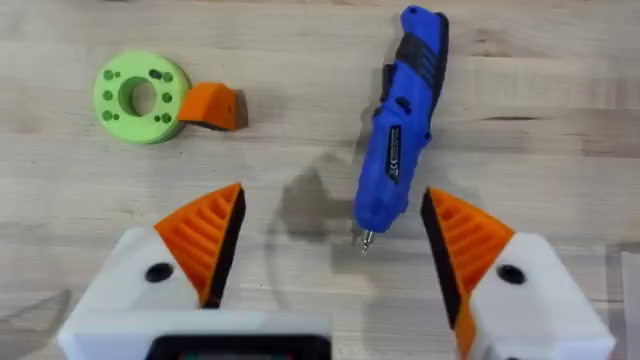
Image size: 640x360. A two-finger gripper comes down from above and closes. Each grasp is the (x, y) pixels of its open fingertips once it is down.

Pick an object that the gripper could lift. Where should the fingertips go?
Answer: [[201, 145], [213, 68]]

